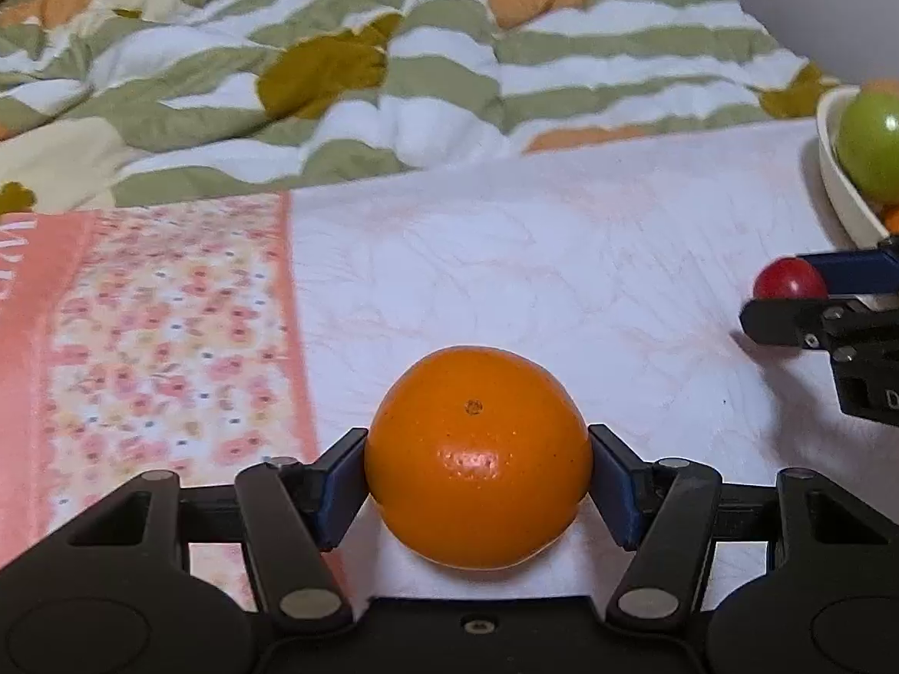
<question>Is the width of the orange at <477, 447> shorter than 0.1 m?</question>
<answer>yes</answer>
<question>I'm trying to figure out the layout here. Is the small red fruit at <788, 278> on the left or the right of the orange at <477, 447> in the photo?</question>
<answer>right</answer>
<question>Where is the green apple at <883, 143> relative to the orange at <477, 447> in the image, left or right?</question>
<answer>right</answer>
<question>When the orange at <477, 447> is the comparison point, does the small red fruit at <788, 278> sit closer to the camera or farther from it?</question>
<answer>farther</answer>
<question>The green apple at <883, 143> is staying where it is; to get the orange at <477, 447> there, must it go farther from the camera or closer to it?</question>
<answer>farther</answer>
